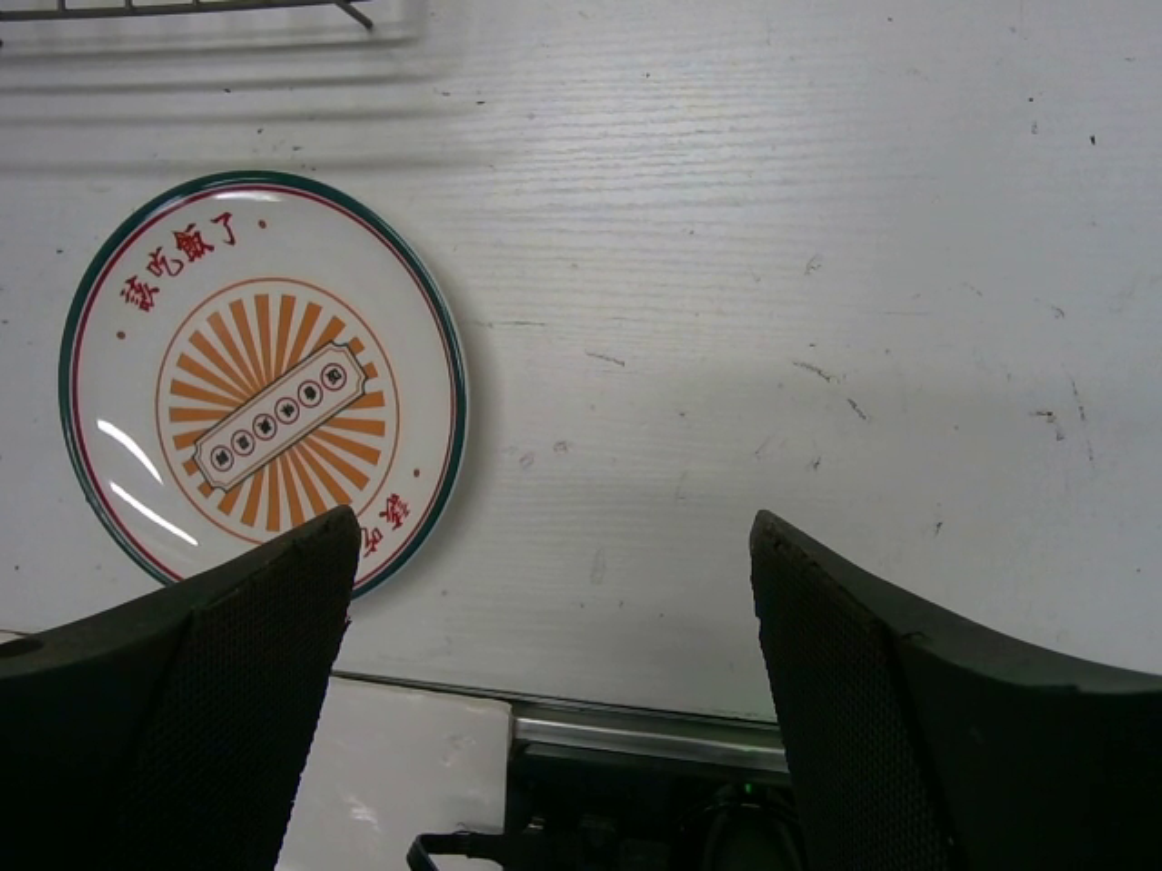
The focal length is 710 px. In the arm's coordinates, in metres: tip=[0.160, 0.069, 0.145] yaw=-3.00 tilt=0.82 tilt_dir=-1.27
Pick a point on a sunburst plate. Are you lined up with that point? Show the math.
Sunburst plate: at (265, 391)
Spot straight below the gripper: (625, 460)
Error right in the image ~ -0.151 m
Error up in the image ~ 0.027 m
Image right, in the arm's axes = (cos(yaw), sin(yaw)) = (cos(-3.00), sin(-3.00)) = (-0.990, -0.141)
Image up, in the arm's axes = (-sin(yaw), cos(yaw)) = (0.141, -0.990)
Move = error right * image right + error up * image up = -0.151 * (-0.990, -0.141) + 0.027 * (0.141, -0.990) = (0.153, -0.005) m
Target = tip + move = (0.160, 0.069) + (0.153, -0.005) = (0.313, 0.064) m
Distance to move = sqrt(0.153**2 + (-0.005)**2) = 0.153 m
Lined up (within 0.02 m)? 0.153 >= 0.02, so no
